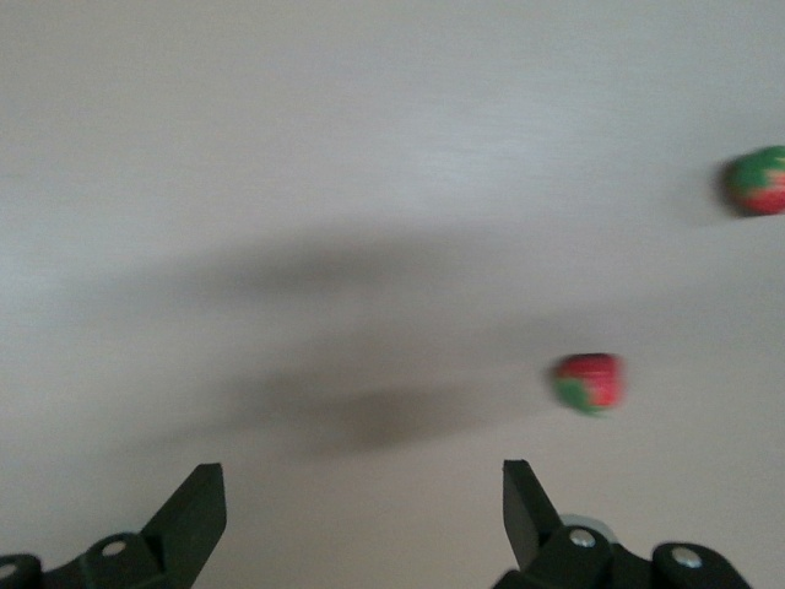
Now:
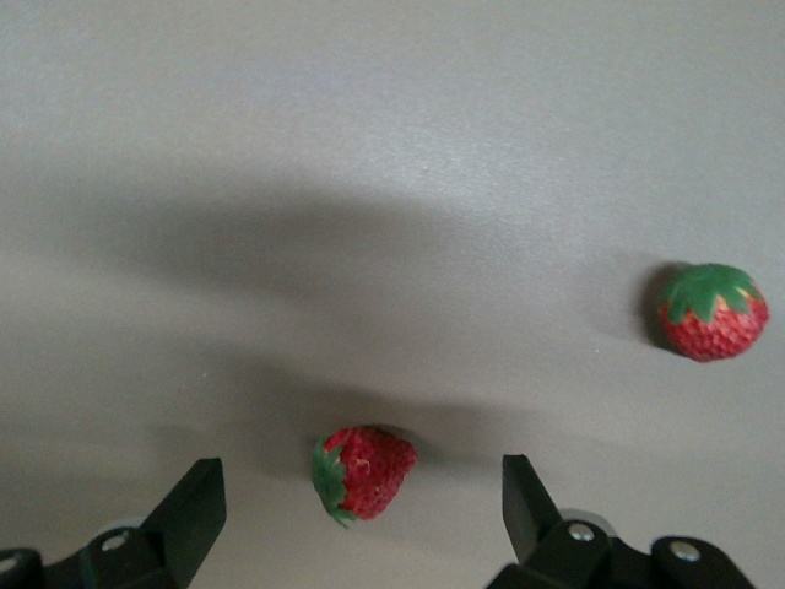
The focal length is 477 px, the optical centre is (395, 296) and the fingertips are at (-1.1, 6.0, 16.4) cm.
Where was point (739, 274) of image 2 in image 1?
[776, 147]
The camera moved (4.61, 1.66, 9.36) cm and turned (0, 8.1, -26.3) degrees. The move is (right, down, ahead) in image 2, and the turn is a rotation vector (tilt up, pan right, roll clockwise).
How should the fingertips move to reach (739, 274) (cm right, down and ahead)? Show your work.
In image 1: (776, 147)
Lens distortion: small
Corrected for the turn = (776, 147) rotated by (0, -8.1, 26.3) degrees = (701, 314)
Disparity in y = 314 - 274 = 40 px
Pixels from centre = 314 - 296 = 18 px
Depth = (focal length * move down - pixels from centre * move ahead) / disparity = (477 * 1.66 - 18 * 9.36) / 40 = (791.82 - 168.48) / 40 = 623.34 / 40 = 15.6 cm
Right of the camera ≈ 11.4 cm
Down from the camera ≈ -0.7 cm
Offset = (right, down, depth) - fingertips = (11.4, -0.7, 15.6) - (-1.1, 6.0, 16.4) = (12.5, -6.7, -0.8) cm
Between the fingers? no
